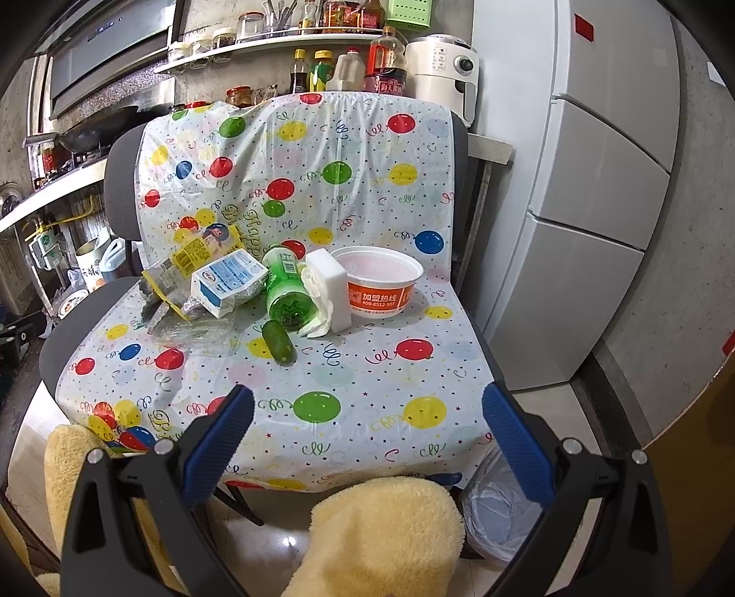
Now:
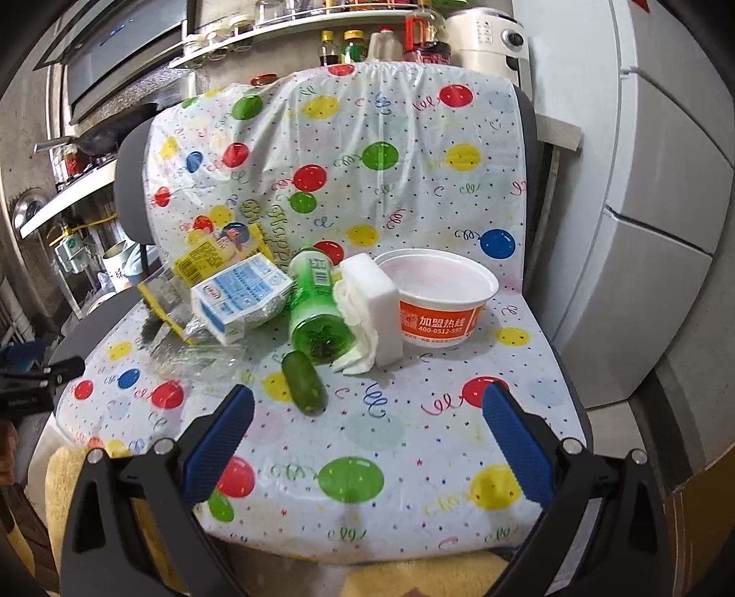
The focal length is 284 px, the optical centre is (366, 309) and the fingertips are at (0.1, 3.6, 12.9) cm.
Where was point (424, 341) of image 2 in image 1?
[366, 313]
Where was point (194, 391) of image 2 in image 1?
[192, 355]
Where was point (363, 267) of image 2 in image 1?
[322, 258]
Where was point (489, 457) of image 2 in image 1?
[418, 392]
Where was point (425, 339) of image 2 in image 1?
[367, 311]
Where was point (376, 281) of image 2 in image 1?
[332, 267]
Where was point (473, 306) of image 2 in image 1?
[402, 285]
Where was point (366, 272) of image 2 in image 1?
[324, 261]
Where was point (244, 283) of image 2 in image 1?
[231, 271]
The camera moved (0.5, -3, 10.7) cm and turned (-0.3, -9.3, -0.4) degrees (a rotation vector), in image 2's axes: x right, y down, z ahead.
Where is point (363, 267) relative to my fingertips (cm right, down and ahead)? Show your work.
Match in image 1: (322, 258)
Lens distortion: too large to triangulate
Depth ≈ 26.2 cm
Right of the camera = (x - centre x) × depth / focal length = (363 - 366) × 26.2 / 284 = -0.3 cm
Down from the camera = (y - centre y) × depth / focal length = (267 - 309) × 26.2 / 284 = -3.9 cm
Offset = (right, down, depth) - fingertips = (-0.3, -3.9, 26.2) - (0.1, 3.6, 12.9) = (-0.4, -7.5, 13.3) cm
Would the fingertips close on that exact spot? no
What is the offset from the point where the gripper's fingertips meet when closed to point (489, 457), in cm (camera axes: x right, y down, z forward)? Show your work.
Match in image 1: (418, 392)
Lens distortion: too large to triangulate
Depth ≈ 20.4 cm
Right of the camera ≈ 10.6 cm
Down from the camera ≈ 12.7 cm
Offset = (right, down, depth) - fingertips = (10.6, 12.7, 20.4) - (0.1, 3.6, 12.9) = (10.5, 9.1, 7.5) cm
Would the fingertips close on that exact spot? no
